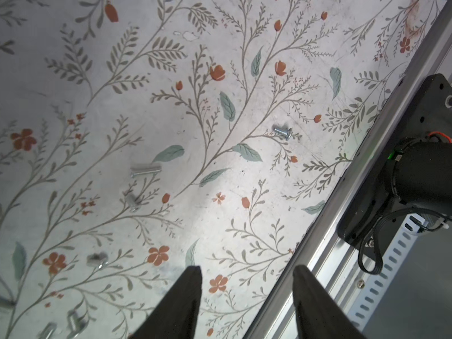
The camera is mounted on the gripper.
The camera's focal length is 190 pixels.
- the screw at column 286, row 132 offset from gripper (L/R): 3cm right
- the screw at column 286, row 132 vertical alignment error from the gripper axis, hand camera: 4cm up
- the screw at column 286, row 132 depth estimate: 17cm
